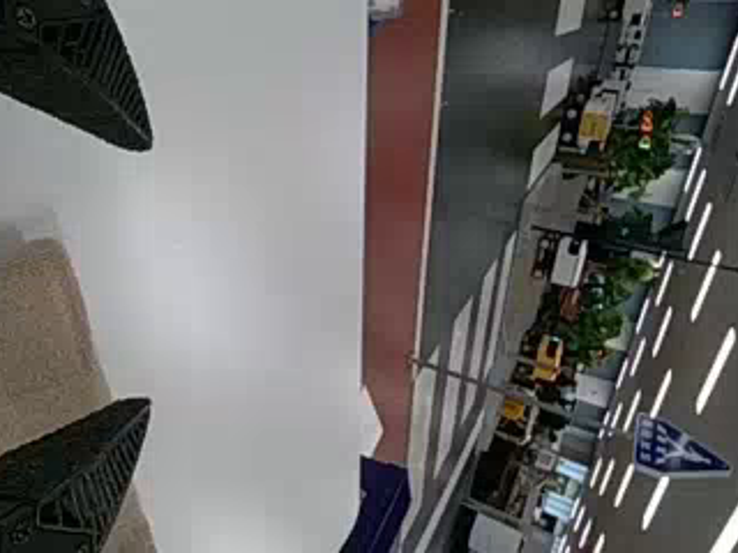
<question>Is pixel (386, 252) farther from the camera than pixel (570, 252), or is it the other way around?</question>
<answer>Pixel (570, 252)</answer>
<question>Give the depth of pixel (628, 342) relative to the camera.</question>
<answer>Approx. 10.85 m</answer>
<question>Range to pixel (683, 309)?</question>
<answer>Approx. 8.26 m</answer>
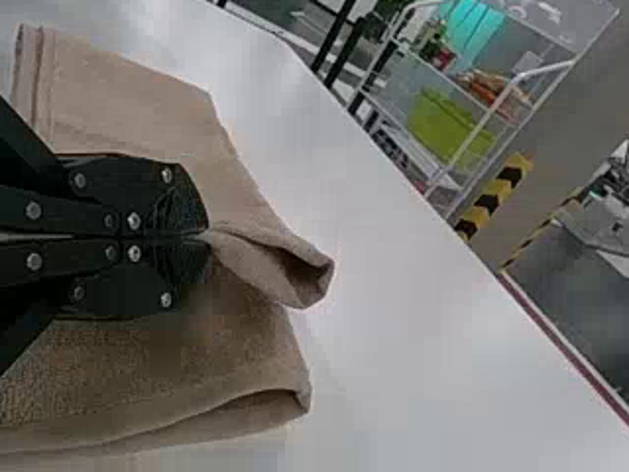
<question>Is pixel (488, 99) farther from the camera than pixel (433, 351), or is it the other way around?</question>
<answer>Pixel (488, 99)</answer>
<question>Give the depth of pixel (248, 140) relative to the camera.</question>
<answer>Approx. 0.52 m</answer>
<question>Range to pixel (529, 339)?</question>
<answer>Approx. 0.49 m</answer>
